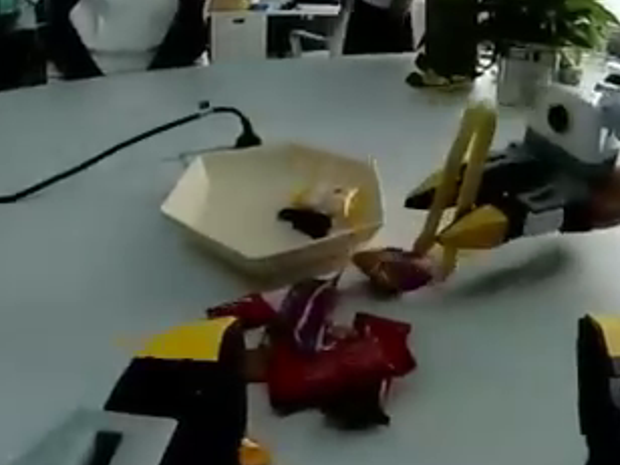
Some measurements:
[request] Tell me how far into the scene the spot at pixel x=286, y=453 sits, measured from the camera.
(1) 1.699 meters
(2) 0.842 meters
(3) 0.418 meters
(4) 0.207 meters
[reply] 4
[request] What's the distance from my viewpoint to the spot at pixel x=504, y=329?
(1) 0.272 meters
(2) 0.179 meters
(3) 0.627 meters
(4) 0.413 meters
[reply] 1
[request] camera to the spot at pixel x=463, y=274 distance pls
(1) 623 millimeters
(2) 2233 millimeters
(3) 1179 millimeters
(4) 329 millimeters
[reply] 4
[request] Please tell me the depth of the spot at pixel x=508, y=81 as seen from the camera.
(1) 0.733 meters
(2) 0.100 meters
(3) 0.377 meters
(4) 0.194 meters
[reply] 1
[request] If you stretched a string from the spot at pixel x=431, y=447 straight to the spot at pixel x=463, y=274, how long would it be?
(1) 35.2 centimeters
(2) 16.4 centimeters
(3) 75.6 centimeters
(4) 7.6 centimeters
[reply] 2
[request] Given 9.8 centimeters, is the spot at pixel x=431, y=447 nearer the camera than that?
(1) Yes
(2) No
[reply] 2
